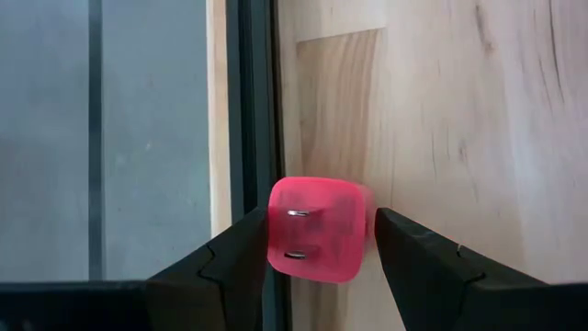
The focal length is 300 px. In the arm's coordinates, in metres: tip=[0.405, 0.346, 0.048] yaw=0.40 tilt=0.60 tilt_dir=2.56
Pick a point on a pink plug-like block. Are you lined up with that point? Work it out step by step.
Pink plug-like block: pixel (317, 231)
Spot straight below the gripper: (324, 220)
Gap right in the image ≈ 0.003 m
Gap up in the image ≈ -0.003 m
Image right, in the arm's axes = (cos(yaw), sin(yaw)) = (cos(0.40), sin(0.40)) = (0.921, 0.389)
Image up, in the arm's axes = (-sin(yaw), cos(yaw)) = (-0.389, 0.921)
Move = gap right * image right + gap up * image up = 0.003 * (0.921, 0.389) + (-0.003) * (-0.389, 0.921) = (0.004, -0.002) m
New position = tip + move = (0.405, 0.346) + (0.004, -0.002) = (0.409, 0.344) m
Length of the move = sqrt(0.004^2 + (-0.002)^2) = 0.004 m
Lined up (within 0.02 m)? 0.004 < 0.02, so yes
